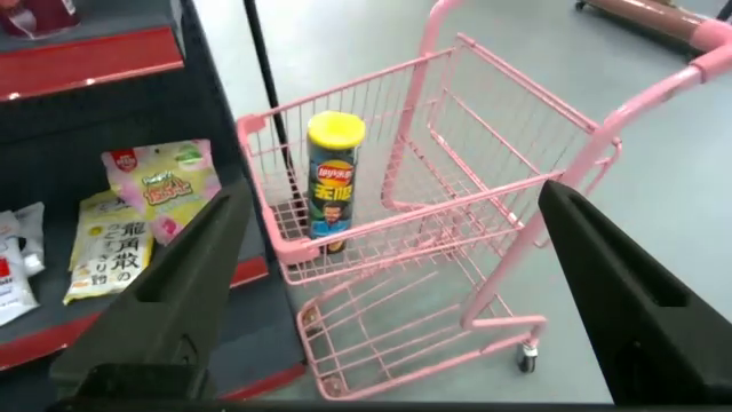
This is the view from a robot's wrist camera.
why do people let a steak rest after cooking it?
resting helps the meat hold on to its juices when you cut it.
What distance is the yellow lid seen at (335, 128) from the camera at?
That's 45 cm.
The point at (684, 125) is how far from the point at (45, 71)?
The distance is about 242 cm.
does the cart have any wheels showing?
yes, there's a wheel at the bottom of the cart.
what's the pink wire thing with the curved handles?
it's a small shopping cart.
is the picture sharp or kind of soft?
a bit soft, but clear enough
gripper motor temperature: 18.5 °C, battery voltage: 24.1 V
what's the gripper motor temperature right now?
18.5 °c
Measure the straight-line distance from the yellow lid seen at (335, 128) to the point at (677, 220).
164 cm
